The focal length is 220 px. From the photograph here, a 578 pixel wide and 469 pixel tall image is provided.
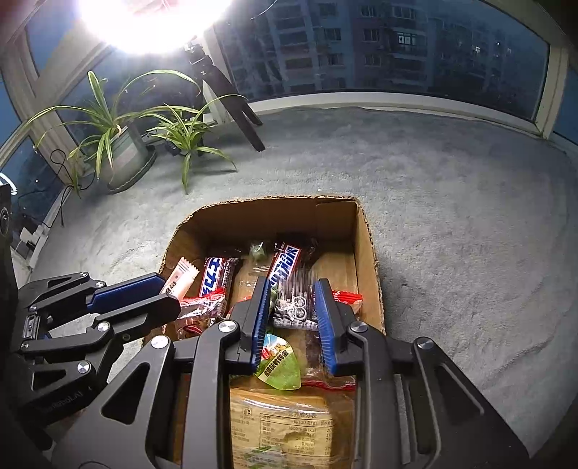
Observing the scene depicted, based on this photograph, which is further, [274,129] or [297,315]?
[274,129]

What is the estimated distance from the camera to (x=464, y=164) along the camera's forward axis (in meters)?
0.259

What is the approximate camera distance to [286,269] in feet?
0.623

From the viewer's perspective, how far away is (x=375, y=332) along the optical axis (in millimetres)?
74

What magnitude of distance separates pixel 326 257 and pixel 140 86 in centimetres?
48.3

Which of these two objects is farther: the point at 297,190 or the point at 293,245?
the point at 297,190

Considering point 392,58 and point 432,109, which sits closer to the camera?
point 392,58

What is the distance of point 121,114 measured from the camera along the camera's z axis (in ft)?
1.039

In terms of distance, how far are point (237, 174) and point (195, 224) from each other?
14.0cm

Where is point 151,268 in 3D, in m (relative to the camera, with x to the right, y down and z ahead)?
(-0.186, 0.055, 0.254)

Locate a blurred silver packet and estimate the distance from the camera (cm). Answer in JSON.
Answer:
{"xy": [294, 303], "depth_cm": 17.0}

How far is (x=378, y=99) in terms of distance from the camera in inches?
14.98

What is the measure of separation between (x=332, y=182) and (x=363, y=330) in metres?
0.229

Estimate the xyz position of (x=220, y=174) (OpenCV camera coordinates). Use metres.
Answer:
(-0.110, -0.085, 0.335)

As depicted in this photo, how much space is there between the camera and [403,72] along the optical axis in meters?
0.336

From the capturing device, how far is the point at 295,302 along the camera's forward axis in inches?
6.72

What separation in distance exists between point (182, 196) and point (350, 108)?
35.4 cm

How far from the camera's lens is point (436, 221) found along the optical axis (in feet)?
0.715
